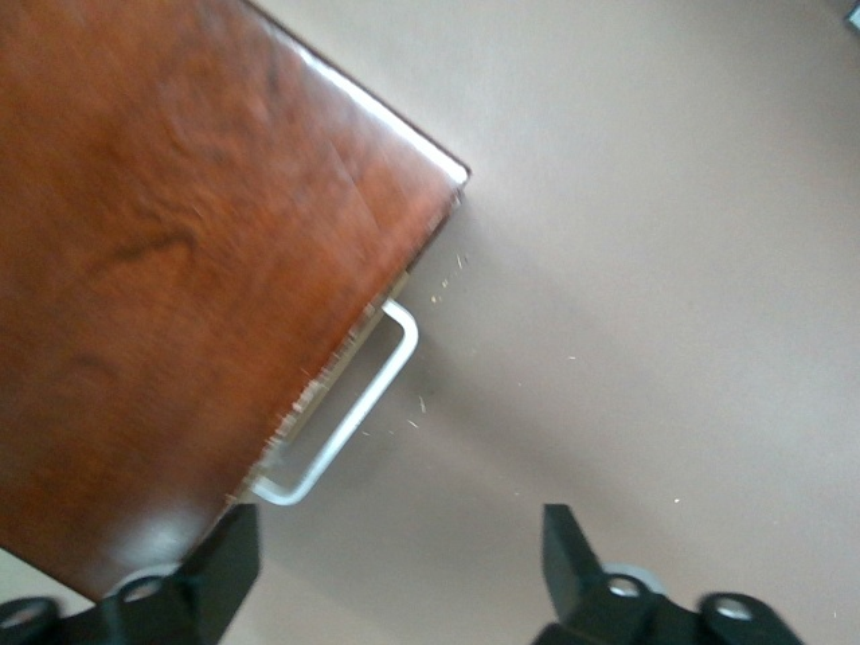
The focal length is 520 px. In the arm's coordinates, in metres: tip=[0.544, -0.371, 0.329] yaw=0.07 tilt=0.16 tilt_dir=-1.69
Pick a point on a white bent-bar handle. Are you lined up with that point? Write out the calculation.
White bent-bar handle: pixel (276, 493)
Going straight down, the gripper lands at: (433, 308)
Gap right in the picture ≈ -0.116 m
Gap up in the picture ≈ -0.112 m
Picture right, in the arm's axes = (cos(yaw), sin(yaw)) = (cos(0.07), sin(0.07)) = (0.998, 0.070)
Picture up, in the arm's axes = (-sin(yaw), cos(yaw)) = (-0.070, 0.998)
Move = gap right × picture right + gap up × picture up = -0.116 × (0.998, 0.070) + (-0.112) × (-0.070, 0.998) = (-0.108, -0.120) m
New position = tip + move = (0.544, -0.371) + (-0.108, -0.120) = (0.436, -0.491) m
Distance to move = √((-0.108)² + (-0.120)²) = 0.161 m
Lined up (within 0.02 m)? 0.161 ≥ 0.02, so no
